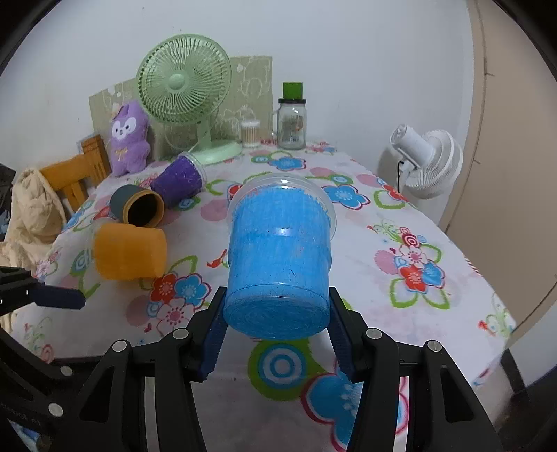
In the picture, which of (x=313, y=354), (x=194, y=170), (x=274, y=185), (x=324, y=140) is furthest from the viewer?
(x=324, y=140)

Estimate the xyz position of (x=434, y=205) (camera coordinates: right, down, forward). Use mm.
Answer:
(907, -187, 983)

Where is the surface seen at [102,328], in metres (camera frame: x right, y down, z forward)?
(-0.183, 0.095, 0.154)

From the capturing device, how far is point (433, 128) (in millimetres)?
710

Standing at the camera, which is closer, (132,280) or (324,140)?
(132,280)

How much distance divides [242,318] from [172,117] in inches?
18.15

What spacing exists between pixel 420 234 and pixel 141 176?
62.0cm

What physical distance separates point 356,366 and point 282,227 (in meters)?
0.07

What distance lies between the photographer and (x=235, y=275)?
10.0cm

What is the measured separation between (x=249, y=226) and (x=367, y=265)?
0.16 metres

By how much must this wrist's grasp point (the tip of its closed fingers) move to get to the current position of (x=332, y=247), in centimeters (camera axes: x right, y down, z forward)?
(6.4, -2.6, 11.7)

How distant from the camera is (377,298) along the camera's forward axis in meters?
0.19

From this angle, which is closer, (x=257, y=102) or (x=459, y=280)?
(x=459, y=280)

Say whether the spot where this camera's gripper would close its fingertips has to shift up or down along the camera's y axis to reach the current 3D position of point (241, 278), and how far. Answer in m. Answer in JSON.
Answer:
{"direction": "up", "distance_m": 0.018}

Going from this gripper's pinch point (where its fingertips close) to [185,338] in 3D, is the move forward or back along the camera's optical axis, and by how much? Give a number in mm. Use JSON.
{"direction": "back", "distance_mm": 57}

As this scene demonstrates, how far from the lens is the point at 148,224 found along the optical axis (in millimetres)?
289

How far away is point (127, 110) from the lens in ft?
1.41

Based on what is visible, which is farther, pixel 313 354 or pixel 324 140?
pixel 324 140

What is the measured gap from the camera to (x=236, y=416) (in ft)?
0.36

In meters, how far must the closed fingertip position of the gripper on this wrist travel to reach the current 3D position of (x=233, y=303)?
0.04

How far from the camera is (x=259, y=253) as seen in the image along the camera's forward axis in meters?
0.10

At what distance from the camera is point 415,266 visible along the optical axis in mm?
212

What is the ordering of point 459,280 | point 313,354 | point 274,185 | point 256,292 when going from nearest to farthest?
point 256,292 → point 274,185 → point 313,354 → point 459,280

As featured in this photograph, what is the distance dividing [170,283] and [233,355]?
108mm

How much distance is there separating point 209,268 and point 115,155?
52.1 cm

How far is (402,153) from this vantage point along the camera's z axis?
610mm

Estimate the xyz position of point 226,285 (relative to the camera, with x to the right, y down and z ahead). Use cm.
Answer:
(-5.1, 4.8, 20.7)
